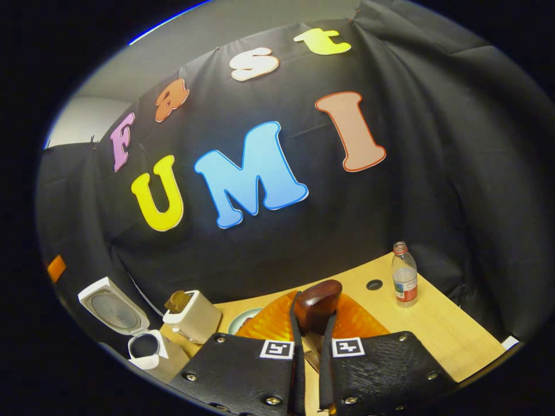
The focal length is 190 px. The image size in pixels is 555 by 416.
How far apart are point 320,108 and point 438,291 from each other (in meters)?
0.71

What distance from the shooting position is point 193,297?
558 mm

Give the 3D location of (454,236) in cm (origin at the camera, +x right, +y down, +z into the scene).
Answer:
(61.1, 11.1, 41.6)

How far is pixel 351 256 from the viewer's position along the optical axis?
59.3 centimetres

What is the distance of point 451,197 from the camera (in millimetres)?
392

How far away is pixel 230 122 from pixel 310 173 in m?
0.34

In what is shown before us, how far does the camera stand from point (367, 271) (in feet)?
1.81

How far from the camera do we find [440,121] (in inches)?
13.24

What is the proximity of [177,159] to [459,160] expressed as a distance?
951 millimetres

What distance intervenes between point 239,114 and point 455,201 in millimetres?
789

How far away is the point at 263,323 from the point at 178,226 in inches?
27.04

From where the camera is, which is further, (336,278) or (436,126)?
(336,278)

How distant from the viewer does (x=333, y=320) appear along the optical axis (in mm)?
83

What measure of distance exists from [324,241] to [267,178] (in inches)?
11.65

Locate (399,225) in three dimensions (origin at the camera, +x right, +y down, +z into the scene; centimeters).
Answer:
(43.1, 7.1, 55.0)

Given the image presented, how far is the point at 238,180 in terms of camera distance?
579 millimetres

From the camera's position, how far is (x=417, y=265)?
1.828 ft

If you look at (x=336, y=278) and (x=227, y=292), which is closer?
(x=336, y=278)

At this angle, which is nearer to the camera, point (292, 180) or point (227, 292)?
point (292, 180)

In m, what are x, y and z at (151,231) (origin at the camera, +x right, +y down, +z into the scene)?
(-0.577, 0.114, 0.683)

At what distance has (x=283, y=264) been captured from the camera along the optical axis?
2.058ft
